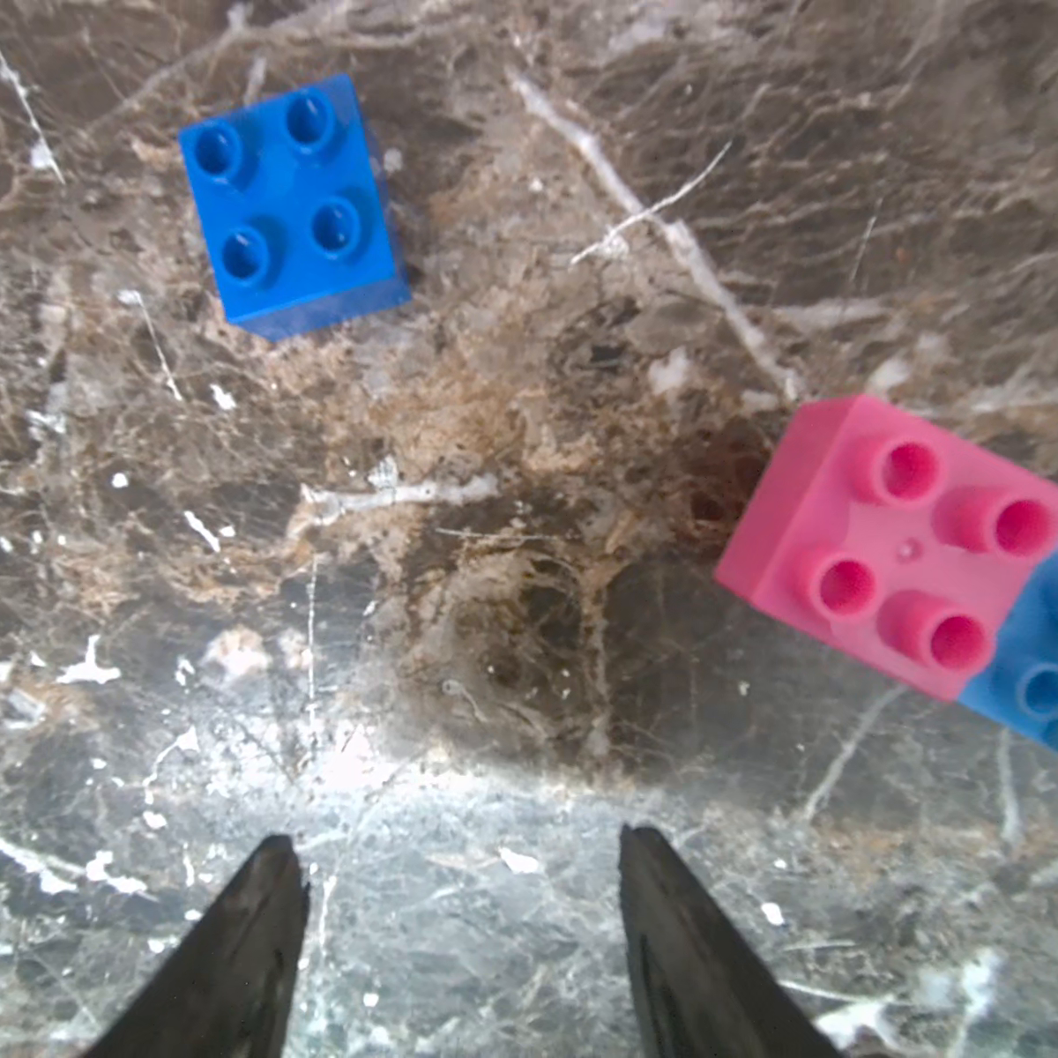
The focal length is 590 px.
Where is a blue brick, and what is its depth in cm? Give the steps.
Pixel: (290, 200)
Endpoints: (204, 235), (382, 187)
Size in pixels = √((382 − 204)² + (235 − 187)²) = 184 px
Real size ≈ 3.2 cm
Depth = focal length × real size / size in pixels = 590 × 3.2 / 184 = 10.3 cm
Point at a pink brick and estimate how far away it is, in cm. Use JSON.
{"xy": [896, 534], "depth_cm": 8.3}
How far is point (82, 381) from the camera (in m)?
0.129
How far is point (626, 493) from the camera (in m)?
0.123
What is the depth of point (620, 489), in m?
0.123
